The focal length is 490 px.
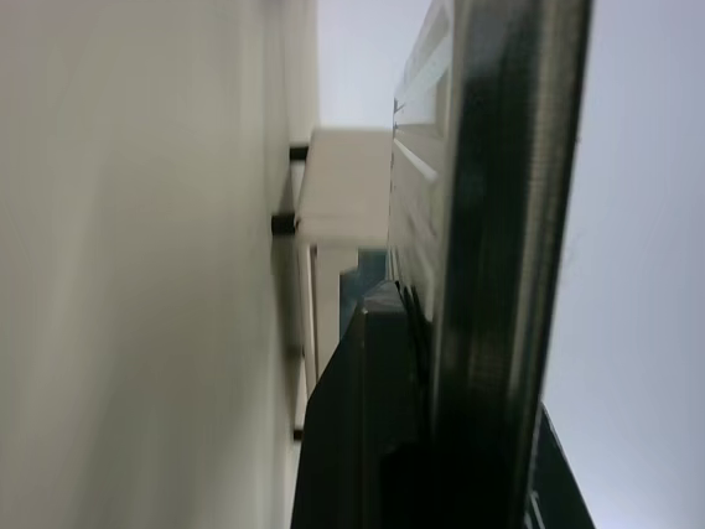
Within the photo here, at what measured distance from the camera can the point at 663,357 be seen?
2.502ft

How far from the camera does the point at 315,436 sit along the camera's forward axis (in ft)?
0.201

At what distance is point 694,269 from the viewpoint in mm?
726

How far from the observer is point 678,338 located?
2.474 feet

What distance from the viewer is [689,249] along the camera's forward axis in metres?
0.719
